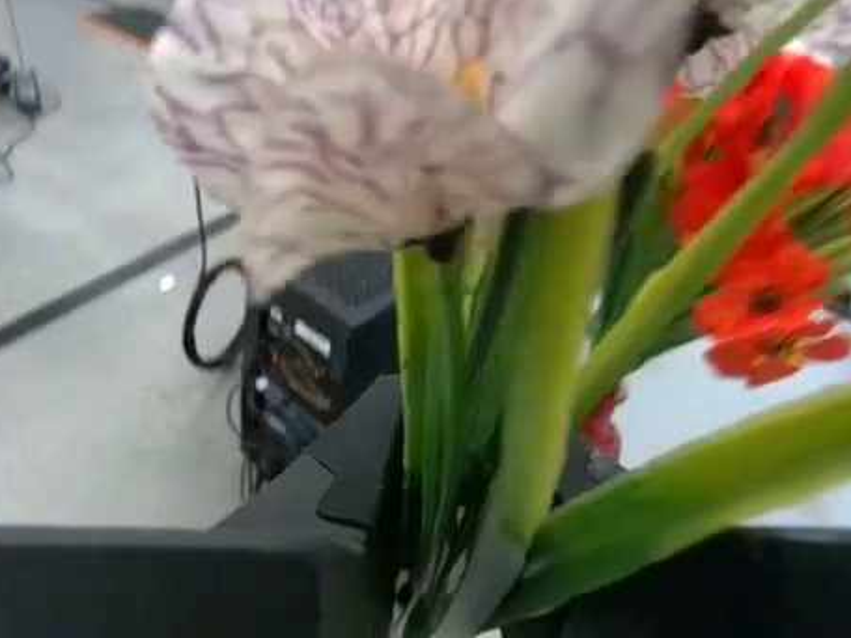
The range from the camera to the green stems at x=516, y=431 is 3 in.
